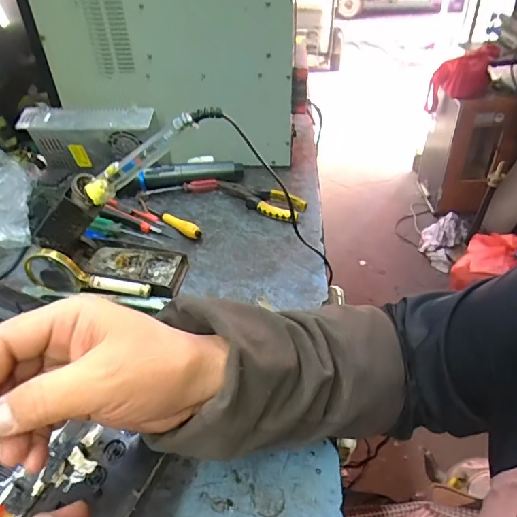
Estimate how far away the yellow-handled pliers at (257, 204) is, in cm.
67.8
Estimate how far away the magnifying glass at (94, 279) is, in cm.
50.4
